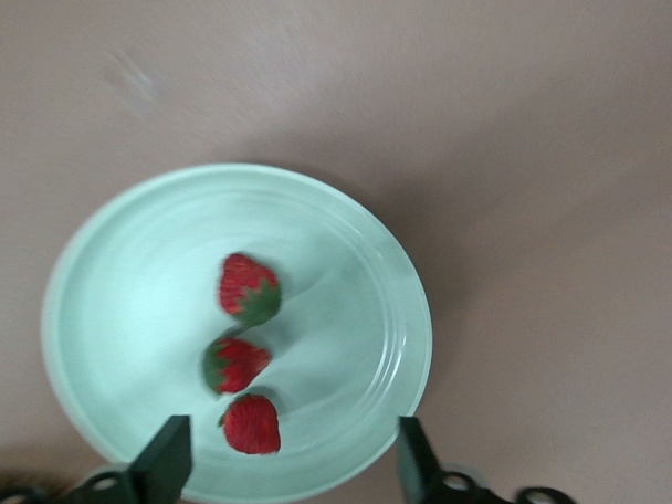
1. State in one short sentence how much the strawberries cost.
I can't tell the price of the strawberries from the photo.
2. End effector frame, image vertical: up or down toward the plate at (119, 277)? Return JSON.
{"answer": "up"}
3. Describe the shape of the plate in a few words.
Round and shallow
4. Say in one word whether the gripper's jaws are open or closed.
Open
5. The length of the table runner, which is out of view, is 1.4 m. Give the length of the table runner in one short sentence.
The table runner is 1.4 m long.
